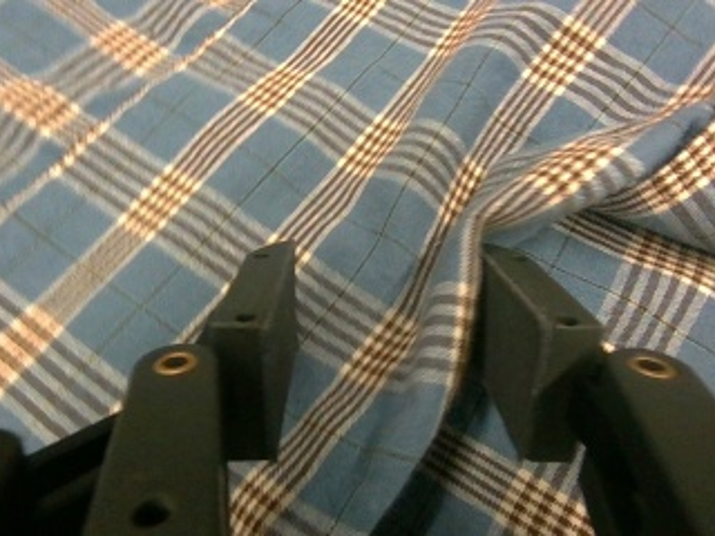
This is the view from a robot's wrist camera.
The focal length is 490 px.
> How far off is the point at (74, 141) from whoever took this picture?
0.136 meters
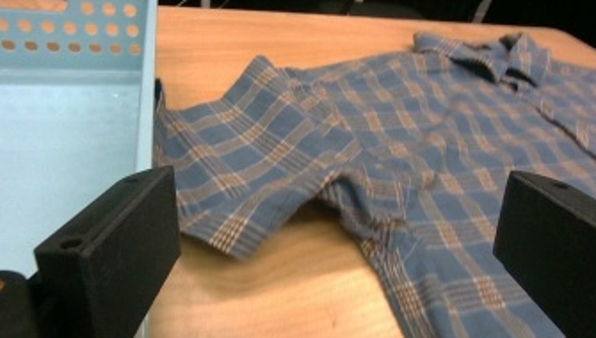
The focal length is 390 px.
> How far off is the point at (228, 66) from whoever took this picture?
0.378 meters
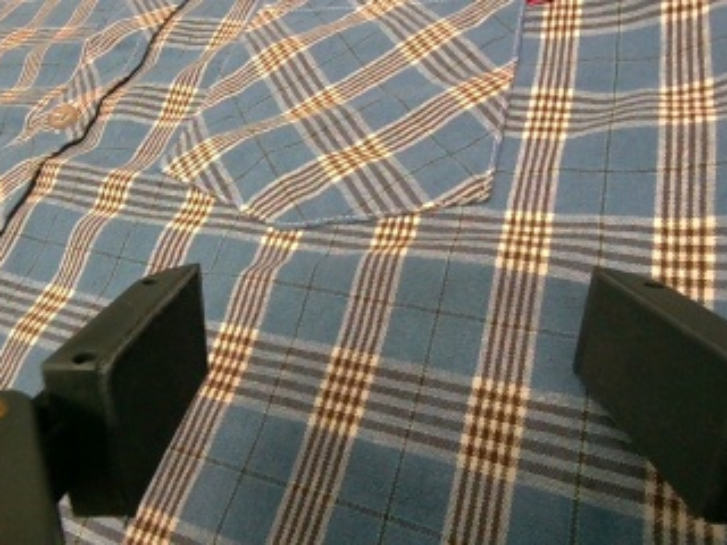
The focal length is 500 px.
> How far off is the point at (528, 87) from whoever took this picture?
0.151 meters
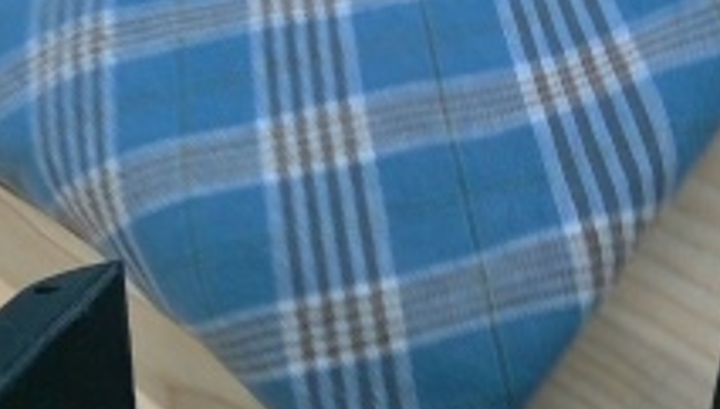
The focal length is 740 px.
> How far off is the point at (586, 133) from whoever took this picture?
0.119 meters
